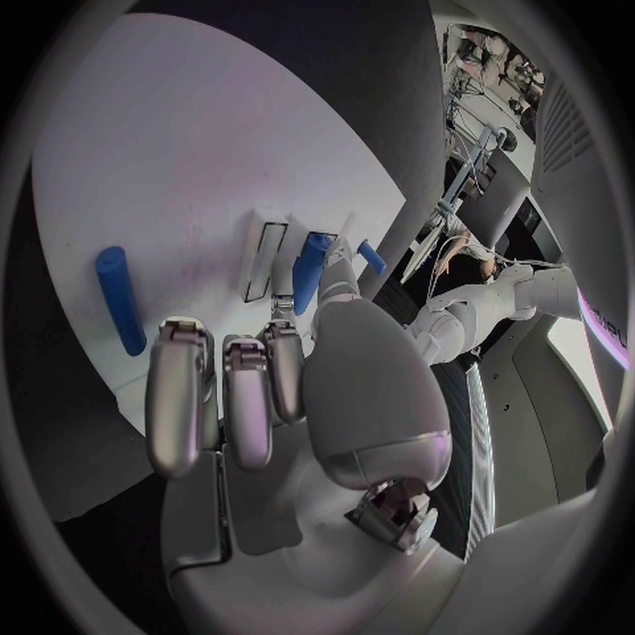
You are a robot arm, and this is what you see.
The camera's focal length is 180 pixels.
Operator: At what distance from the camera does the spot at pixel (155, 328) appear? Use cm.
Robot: Roughly 9.0 cm.
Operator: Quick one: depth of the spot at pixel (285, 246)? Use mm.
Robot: 119 mm, roughly.
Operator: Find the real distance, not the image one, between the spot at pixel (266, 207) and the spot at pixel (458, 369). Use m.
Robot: roughly 3.180 m
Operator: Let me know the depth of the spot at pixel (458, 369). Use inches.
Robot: Somewhere near 85.7 in.
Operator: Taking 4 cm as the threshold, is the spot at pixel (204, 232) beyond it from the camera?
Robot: Yes.
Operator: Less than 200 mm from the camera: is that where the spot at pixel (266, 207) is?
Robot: Yes.
